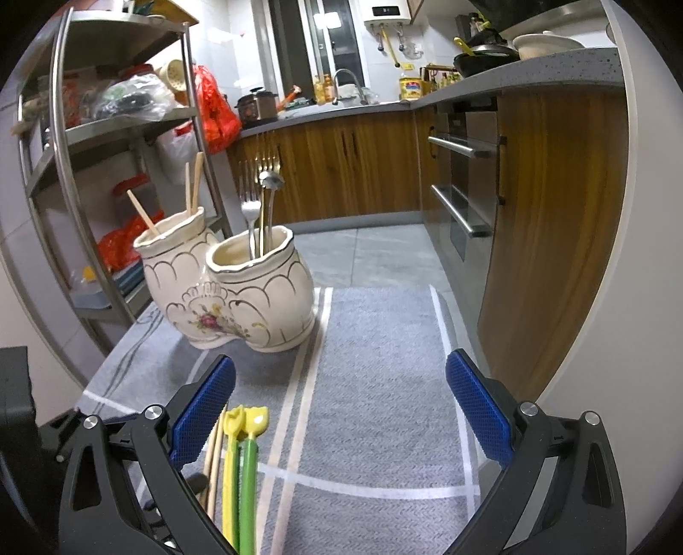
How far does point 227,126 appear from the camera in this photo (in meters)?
1.20

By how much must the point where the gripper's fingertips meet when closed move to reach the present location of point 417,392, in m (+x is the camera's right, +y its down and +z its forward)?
(0.056, 0.047, 0.052)

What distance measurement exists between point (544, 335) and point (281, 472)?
0.44 metres

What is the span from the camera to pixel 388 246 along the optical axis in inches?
57.98

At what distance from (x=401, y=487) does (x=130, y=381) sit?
0.971 feet

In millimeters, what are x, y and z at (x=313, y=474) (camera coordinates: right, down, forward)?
(-19, 126, 138)

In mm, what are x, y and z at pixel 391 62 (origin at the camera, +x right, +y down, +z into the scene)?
(379, -1679, 1470)

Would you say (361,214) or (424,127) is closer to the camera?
(424,127)

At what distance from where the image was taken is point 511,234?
45.7 cm

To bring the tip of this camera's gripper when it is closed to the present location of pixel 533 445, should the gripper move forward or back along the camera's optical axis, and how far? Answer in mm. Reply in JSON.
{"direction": "back", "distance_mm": 83}

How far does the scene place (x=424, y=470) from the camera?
0.13 meters

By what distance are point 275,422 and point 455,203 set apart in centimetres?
89.2

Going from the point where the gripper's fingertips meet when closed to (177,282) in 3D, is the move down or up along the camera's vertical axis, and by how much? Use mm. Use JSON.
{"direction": "up", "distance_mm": 36}

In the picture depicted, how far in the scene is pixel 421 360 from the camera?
20.6 centimetres

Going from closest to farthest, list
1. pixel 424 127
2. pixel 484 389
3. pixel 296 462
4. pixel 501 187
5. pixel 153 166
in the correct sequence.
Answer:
pixel 484 389
pixel 296 462
pixel 501 187
pixel 153 166
pixel 424 127

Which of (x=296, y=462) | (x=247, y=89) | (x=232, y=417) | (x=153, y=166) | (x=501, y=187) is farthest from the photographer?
(x=247, y=89)

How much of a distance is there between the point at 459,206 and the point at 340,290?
2.273 feet

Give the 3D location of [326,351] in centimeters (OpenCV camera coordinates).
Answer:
(-1.4, 6.3, 23.3)

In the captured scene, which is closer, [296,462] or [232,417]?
[296,462]

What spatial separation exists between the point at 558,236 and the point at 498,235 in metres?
0.24

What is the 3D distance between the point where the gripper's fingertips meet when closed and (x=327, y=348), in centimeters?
11.0

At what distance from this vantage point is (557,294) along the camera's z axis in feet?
1.01

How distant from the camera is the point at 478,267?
68.3cm

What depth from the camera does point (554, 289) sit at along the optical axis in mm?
313

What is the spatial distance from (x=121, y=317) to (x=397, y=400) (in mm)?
617

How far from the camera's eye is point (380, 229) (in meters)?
1.68

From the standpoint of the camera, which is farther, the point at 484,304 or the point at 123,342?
the point at 484,304
